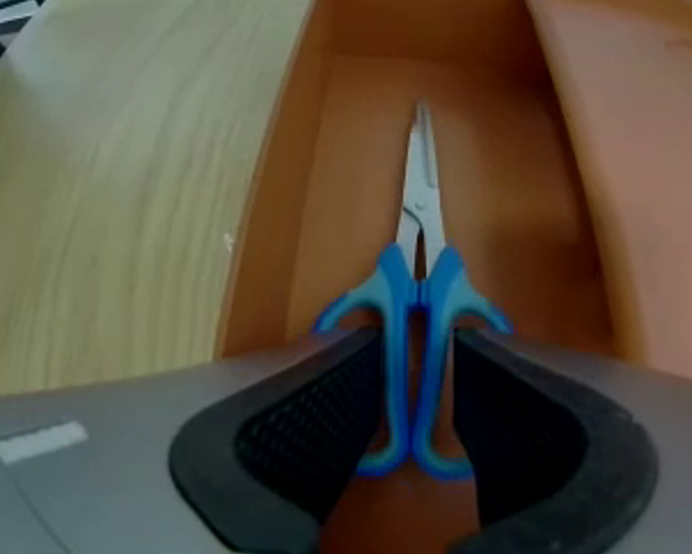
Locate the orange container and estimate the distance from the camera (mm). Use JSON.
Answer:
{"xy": [280, 159], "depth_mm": 109}

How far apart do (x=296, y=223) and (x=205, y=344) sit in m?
0.06

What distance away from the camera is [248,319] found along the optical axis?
0.334 feet

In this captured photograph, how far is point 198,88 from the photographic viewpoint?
0.17 metres

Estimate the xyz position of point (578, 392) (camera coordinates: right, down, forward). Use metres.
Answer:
(0.046, 0.027, 0.065)

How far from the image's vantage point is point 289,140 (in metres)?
0.12

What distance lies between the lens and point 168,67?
0.17 meters

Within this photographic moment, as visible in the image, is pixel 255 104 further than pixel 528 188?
Yes

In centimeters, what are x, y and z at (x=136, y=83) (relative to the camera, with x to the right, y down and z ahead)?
(-12.9, -10.2, 17.2)

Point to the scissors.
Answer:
(418,271)

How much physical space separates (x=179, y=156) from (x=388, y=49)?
12.2cm

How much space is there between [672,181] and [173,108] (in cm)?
22.6

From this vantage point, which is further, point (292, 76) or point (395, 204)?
point (395, 204)

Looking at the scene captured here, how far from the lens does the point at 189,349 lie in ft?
0.46

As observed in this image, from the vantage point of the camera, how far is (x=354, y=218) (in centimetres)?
14.6

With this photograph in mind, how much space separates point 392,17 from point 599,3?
0.341ft

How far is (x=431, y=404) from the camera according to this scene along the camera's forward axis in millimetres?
113

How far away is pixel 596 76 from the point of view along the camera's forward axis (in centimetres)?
8.8

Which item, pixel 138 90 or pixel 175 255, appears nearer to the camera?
pixel 175 255
